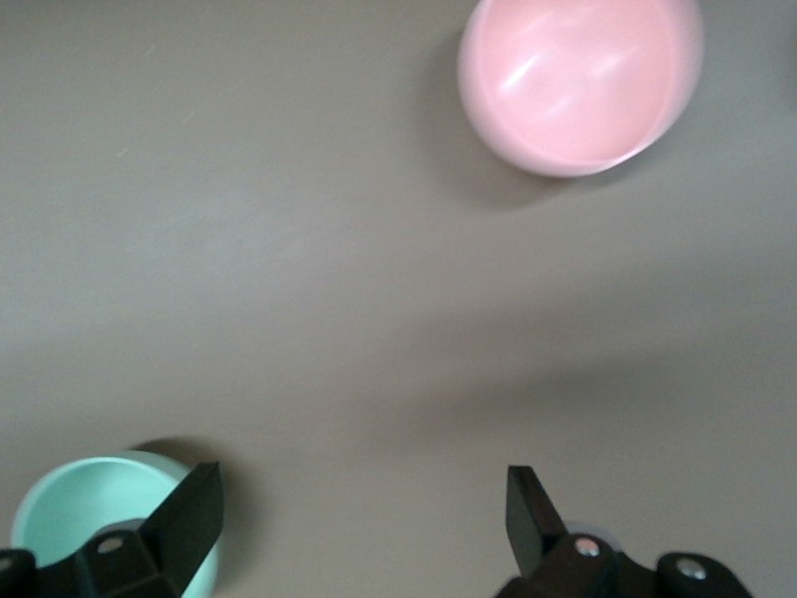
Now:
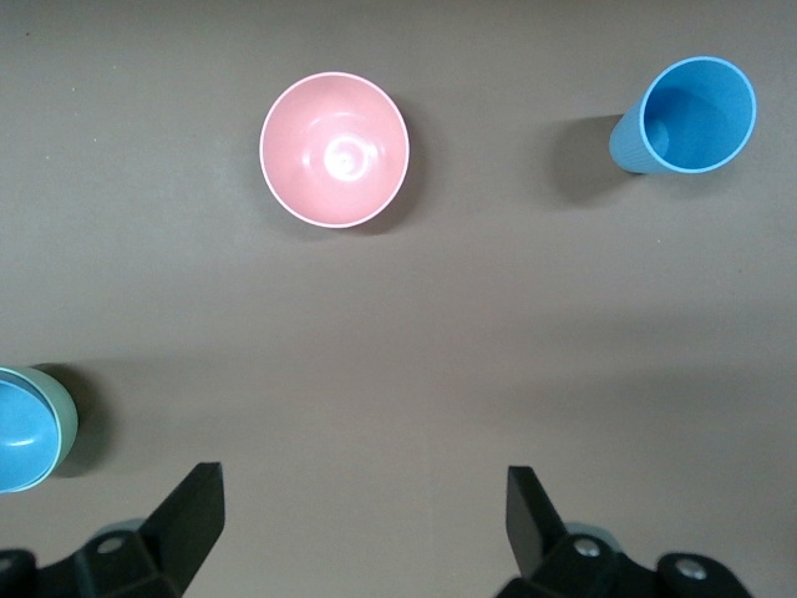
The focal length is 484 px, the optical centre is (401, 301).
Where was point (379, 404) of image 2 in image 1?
[639, 417]
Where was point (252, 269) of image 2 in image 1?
[437, 261]
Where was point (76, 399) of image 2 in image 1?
hidden
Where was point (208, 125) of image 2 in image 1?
[351, 70]
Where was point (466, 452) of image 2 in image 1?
[769, 464]
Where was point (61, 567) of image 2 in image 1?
on the gripper
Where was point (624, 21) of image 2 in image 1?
out of view
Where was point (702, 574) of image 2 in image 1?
on the gripper
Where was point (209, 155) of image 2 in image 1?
[357, 111]
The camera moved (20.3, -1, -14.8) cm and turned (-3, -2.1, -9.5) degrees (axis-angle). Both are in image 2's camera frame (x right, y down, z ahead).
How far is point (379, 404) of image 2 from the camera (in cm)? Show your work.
Same point in image 1: (639, 417)
Lens distortion: small
With the camera's turn undone = (639, 417) rotated by (3, 2.1, 9.5) degrees = (637, 432)
Shift in x = 637 - 379 = 258 px
Pixels from centre = 637 - 401 = 236 px
Depth = (focal length × move right - pixels from centre × move ahead) / shift = (484 × 20.3 - 236 × (-14.8)) / 258 = (9825.2 - (-3492.8)) / 258 = 13318 / 258 = 51.6 cm
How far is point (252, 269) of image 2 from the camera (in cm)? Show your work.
Same point in image 1: (437, 261)
Lens distortion: small
With the camera's turn undone = (437, 261) rotated by (3, 2.1, 9.5) degrees = (463, 243)
Shift in x = 463 - 252 = 211 px
Pixels from centre = 463 - 401 = 62 px
Depth = (focal length × move right - pixels from centre × move ahead) / shift = (484 × 20.3 - 62 × (-14.8)) / 211 = (9825.2 - (-917.6)) / 211 = 10742.8 / 211 = 50.9 cm
